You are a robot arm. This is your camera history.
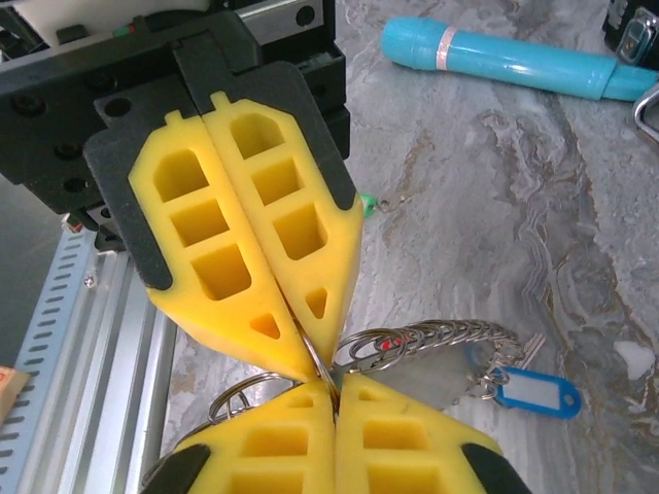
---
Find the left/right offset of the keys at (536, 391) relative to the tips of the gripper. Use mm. 111 to the right
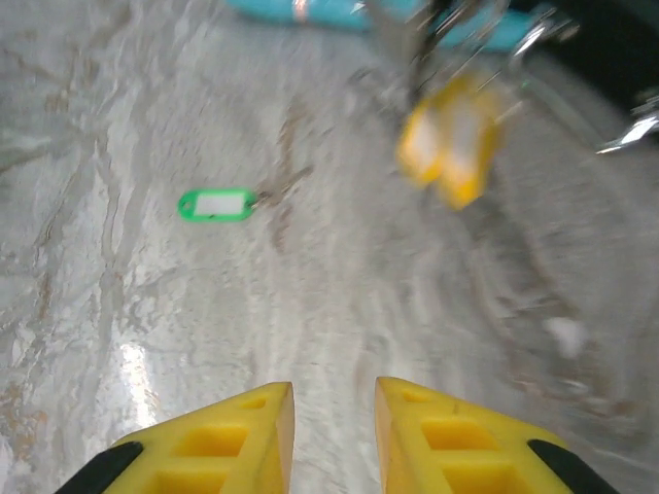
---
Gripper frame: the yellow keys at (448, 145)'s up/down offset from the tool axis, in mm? 41 up
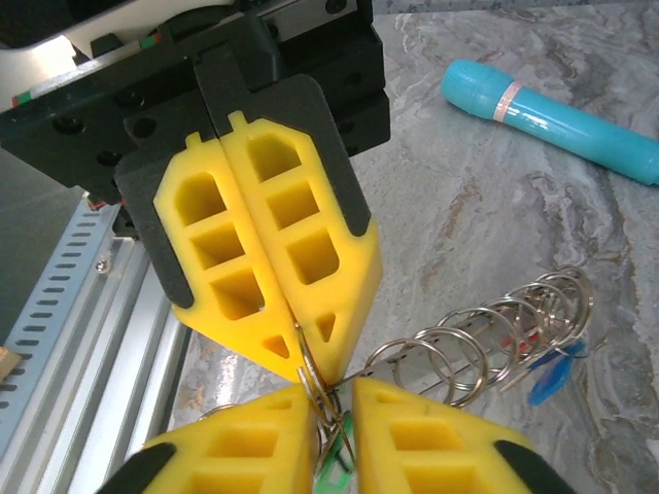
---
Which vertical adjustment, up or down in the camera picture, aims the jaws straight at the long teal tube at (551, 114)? up
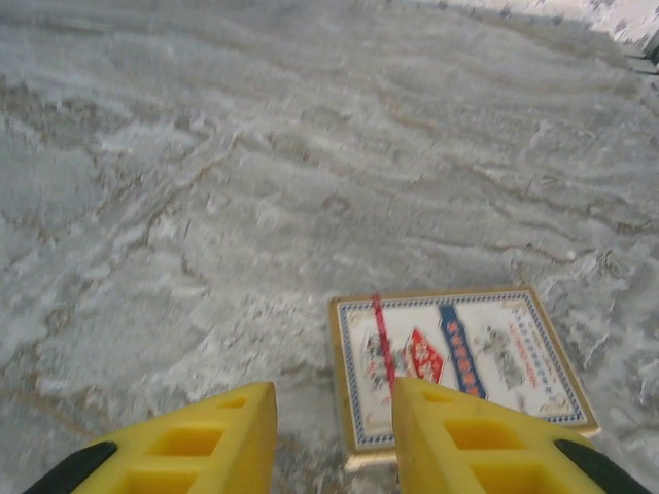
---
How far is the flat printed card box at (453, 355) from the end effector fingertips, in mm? 70
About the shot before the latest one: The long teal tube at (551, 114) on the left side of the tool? No
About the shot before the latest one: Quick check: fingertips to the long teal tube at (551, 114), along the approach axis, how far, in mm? 293
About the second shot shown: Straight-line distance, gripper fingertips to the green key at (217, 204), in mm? 186
